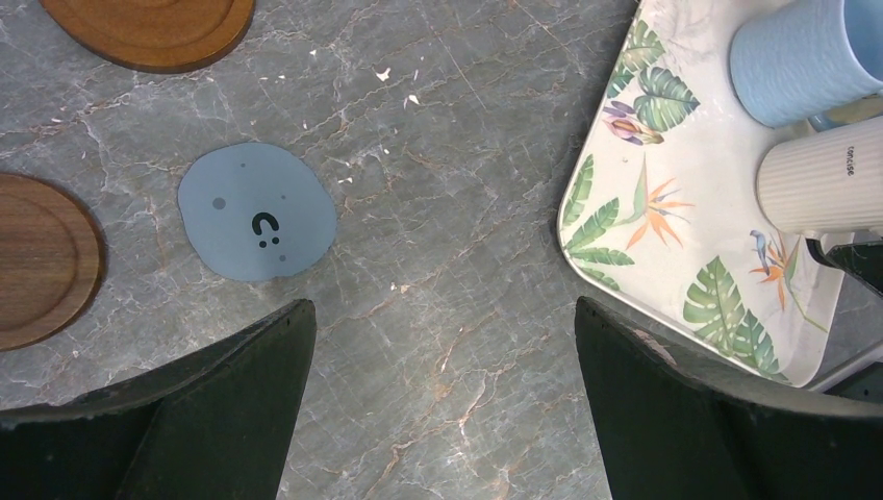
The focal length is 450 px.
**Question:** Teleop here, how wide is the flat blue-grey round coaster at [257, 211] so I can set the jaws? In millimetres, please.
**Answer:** Best guess: 83 millimetres.

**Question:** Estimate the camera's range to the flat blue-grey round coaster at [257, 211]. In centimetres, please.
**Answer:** 26.8 centimetres, roughly.

